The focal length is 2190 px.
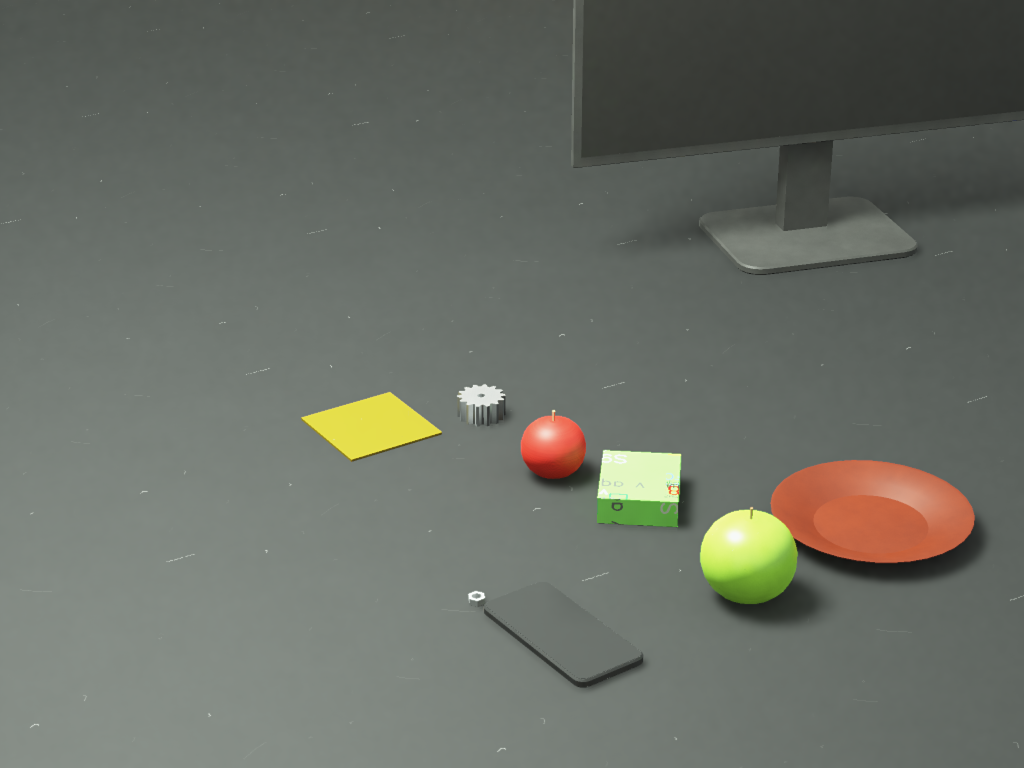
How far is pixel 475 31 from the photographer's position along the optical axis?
323.6cm

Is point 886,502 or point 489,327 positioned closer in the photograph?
point 886,502

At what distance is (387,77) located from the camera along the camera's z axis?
305.3 centimetres

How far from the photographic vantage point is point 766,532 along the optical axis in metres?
1.82

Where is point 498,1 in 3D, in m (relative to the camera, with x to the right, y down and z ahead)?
(-0.021, -0.589, 3.368)

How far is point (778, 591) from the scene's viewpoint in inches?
72.09

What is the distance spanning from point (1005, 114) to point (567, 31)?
873mm

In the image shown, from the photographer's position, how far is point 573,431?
2023 millimetres

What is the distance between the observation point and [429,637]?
1.81 m

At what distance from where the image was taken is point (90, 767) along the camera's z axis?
1.65m

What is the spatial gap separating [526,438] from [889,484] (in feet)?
1.11

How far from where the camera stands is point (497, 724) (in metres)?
1.70

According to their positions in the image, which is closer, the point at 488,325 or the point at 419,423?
the point at 419,423

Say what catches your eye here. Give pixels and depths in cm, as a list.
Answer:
- phone [563,634]: 179.8 cm
- gear [481,405]: 213.1 cm

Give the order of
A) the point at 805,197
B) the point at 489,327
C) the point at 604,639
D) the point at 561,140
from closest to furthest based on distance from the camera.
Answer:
1. the point at 604,639
2. the point at 489,327
3. the point at 805,197
4. the point at 561,140

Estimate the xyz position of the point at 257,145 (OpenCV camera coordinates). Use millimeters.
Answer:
(-328, -307, 2817)

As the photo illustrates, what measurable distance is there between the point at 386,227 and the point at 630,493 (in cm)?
72.1

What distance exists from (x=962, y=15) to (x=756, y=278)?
381 millimetres
